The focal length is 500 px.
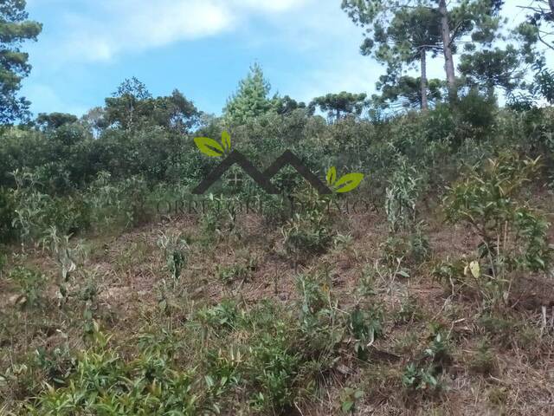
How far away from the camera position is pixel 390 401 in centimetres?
236

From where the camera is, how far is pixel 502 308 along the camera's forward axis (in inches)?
105

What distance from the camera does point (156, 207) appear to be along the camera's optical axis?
487cm

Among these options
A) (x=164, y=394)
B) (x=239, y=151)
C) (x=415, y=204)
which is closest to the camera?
(x=164, y=394)

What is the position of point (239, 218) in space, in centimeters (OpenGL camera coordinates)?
(-34, -10, -451)

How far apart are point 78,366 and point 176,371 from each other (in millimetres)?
483

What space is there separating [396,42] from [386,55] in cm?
48

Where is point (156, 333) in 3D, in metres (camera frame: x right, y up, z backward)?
(-0.67, -0.70, -2.78)

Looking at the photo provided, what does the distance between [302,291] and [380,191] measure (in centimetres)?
208

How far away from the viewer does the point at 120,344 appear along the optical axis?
2.75 metres

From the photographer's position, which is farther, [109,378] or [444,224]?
[444,224]

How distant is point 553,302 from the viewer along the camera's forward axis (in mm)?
2779

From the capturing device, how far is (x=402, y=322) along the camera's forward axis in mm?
2771

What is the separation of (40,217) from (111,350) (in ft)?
7.19

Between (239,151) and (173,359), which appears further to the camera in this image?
(239,151)

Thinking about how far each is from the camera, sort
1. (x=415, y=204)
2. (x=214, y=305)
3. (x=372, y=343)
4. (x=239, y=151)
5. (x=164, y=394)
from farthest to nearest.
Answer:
1. (x=239, y=151)
2. (x=415, y=204)
3. (x=214, y=305)
4. (x=372, y=343)
5. (x=164, y=394)

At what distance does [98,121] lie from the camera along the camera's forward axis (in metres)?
15.4

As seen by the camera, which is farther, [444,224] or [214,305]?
[444,224]

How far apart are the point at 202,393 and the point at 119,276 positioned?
1.64 metres

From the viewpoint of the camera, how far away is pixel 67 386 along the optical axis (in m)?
2.47

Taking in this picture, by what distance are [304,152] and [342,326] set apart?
3009 mm

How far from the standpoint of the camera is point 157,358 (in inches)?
92.4

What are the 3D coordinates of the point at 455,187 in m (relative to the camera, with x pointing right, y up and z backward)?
(1.05, 0.12, -2.93)
